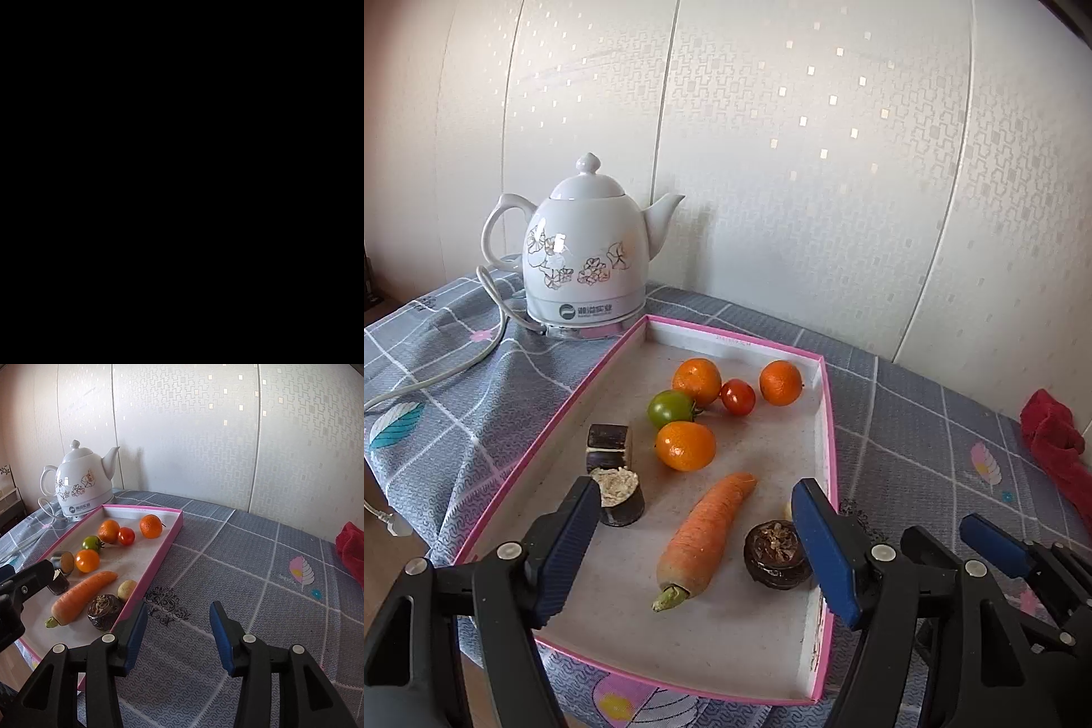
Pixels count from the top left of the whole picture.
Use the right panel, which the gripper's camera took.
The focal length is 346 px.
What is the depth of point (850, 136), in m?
0.29
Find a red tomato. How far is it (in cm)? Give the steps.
Pixel: (737, 397)
Opposite edges: (724, 383), (752, 412)
Size in the image = √((752 − 724)² + (412 − 383)²) = 40 px
True size ≈ 3.2 cm
Depth = focal length × true size ÷ size in the image = 346 × 3.2 ÷ 40 = 27.7 cm
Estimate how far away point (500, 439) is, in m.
0.21
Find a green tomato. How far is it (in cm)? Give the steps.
Pixel: (671, 407)
Opposite edges: (646, 414), (694, 401)
Size in the image = √((694 − 646)² + (414 − 401)²) = 50 px
True size ≈ 3.6 cm
Depth = focal length × true size ÷ size in the image = 346 × 3.6 ÷ 50 = 24.9 cm
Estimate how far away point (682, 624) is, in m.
0.15
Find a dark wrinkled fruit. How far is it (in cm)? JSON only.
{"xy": [776, 554], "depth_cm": 16.7}
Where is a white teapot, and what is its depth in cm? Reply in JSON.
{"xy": [586, 269], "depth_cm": 31.4}
